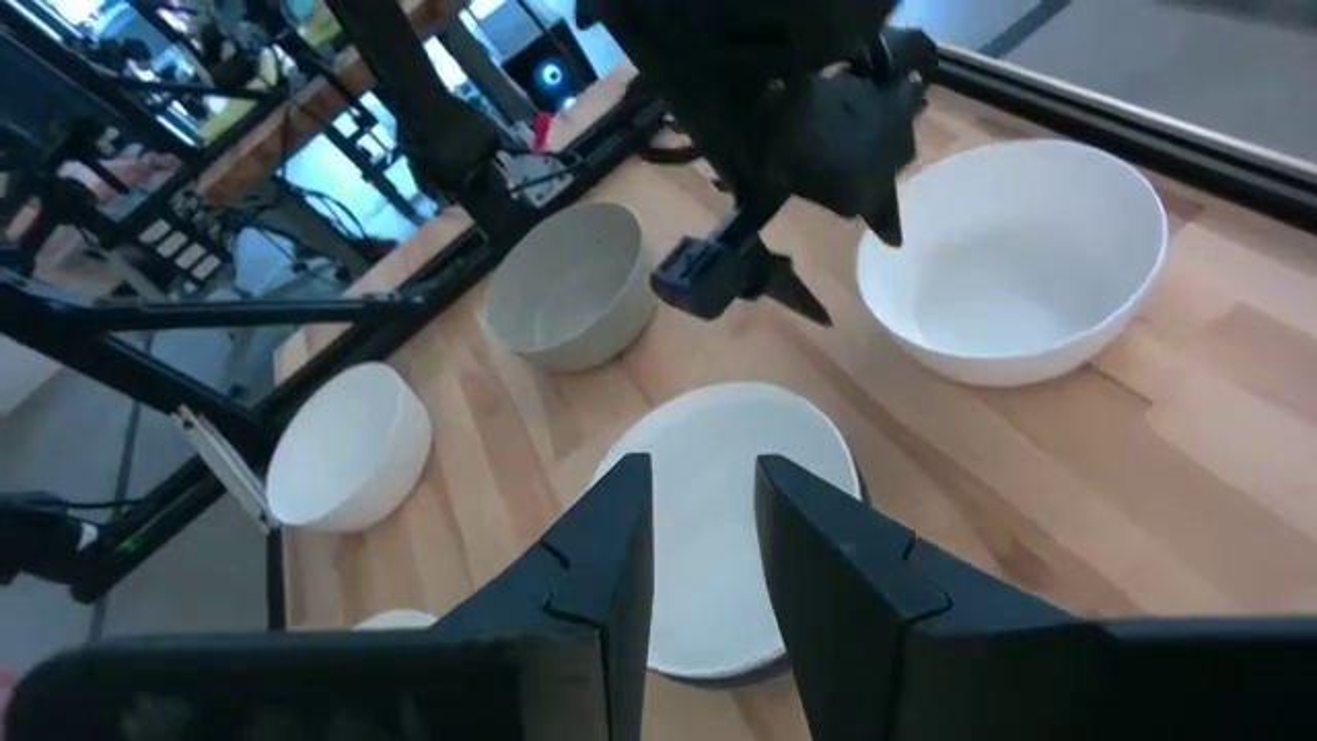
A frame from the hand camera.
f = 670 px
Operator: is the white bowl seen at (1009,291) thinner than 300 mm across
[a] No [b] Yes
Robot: b
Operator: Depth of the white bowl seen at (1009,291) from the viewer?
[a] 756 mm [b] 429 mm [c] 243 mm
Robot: b
